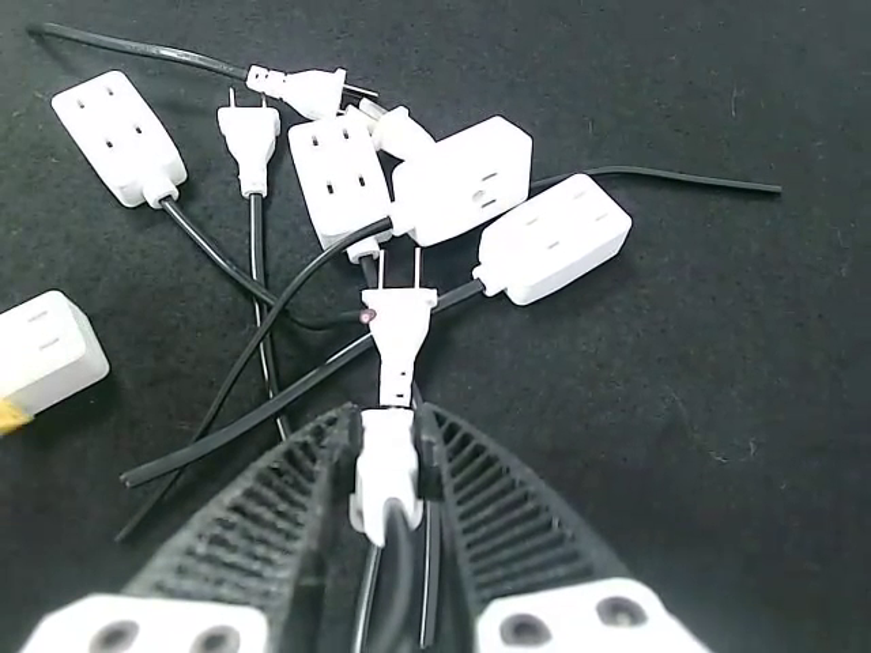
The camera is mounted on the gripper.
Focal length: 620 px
With scissors working down from the picture's top, which of the white adapter block seen at x=116, y=129 or the white plug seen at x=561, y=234 do they reach first?
The white adapter block
In the camera image, the white adapter block seen at x=116, y=129 is present on which side of the white plug: left or right?
Left
Would a robot that believes the white plug is further left than the white adapter block seen at x=116, y=129 in this view be mistaken?
Yes
